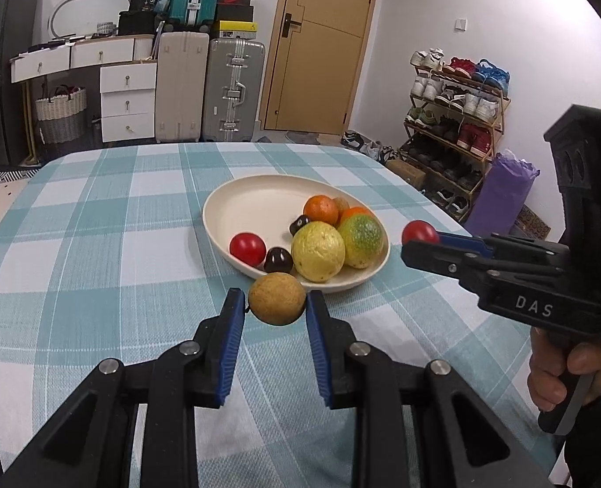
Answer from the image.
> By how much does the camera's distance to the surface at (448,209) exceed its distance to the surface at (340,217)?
In this image, the surface at (448,209) is behind the surface at (340,217) by roughly 1.20 meters.
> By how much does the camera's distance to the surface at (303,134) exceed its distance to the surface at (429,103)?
In this image, the surface at (303,134) is behind the surface at (429,103) by roughly 0.70 meters.
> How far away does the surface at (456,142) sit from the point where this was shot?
In camera coordinates, the surface at (456,142) has a depth of 1.37 meters.
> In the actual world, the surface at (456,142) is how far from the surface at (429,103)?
The surface at (429,103) lies at a distance from the surface at (456,142) of about 0.43 meters.
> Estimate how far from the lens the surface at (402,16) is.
The distance between the lens and the surface at (402,16) is 1.57 meters.
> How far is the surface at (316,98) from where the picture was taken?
The surface at (316,98) is at a depth of 2.18 meters.
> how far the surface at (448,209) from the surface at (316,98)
distance from the surface at (448,209) to the surface at (316,98) is roughly 1.50 meters
